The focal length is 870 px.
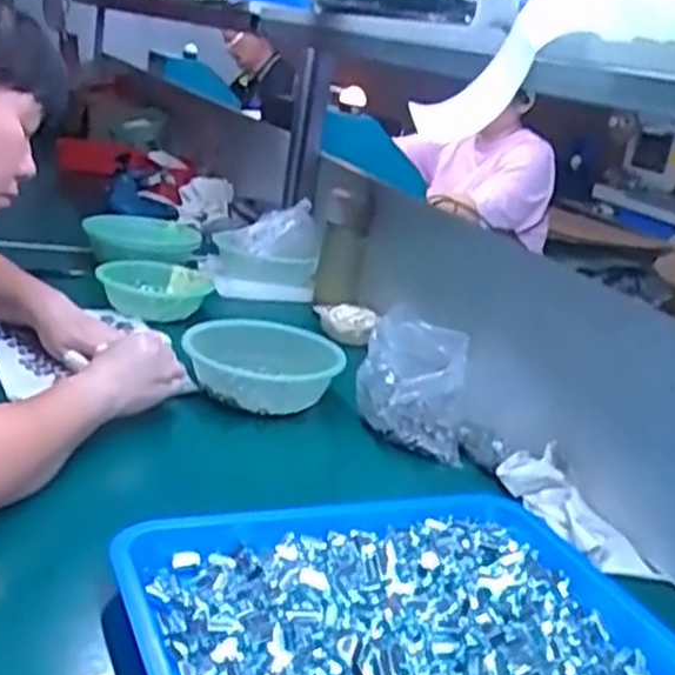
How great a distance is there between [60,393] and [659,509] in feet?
1.898

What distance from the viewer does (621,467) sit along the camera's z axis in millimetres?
881

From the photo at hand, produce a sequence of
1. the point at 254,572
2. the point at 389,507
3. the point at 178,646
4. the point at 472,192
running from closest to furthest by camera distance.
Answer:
the point at 178,646
the point at 254,572
the point at 389,507
the point at 472,192

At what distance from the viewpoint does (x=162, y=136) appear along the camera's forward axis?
2.342 metres

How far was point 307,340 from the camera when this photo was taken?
1064 mm

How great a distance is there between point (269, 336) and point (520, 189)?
128.6cm

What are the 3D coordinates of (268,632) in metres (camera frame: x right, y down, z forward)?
(-0.046, 0.199, 0.587)

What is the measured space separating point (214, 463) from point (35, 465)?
0.269m

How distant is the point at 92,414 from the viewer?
0.813 meters

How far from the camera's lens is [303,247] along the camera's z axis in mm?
1422

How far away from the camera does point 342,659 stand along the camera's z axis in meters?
0.563

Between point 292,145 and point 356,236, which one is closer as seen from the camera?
point 356,236

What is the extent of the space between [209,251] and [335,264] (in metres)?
0.263

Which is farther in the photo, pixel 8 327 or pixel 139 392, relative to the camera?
pixel 8 327

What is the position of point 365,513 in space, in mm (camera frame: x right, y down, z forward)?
(24, 151, 747)

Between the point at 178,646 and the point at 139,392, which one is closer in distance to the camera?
the point at 178,646

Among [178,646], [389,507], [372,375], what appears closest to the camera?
[178,646]

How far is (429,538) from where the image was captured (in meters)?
0.725

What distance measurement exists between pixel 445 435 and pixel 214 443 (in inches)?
10.17

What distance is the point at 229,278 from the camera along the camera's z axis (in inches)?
54.96

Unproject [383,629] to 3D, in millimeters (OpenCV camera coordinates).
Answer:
(33, 207, 614)

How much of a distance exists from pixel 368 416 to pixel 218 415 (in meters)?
0.172

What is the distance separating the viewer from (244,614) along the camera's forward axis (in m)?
0.601
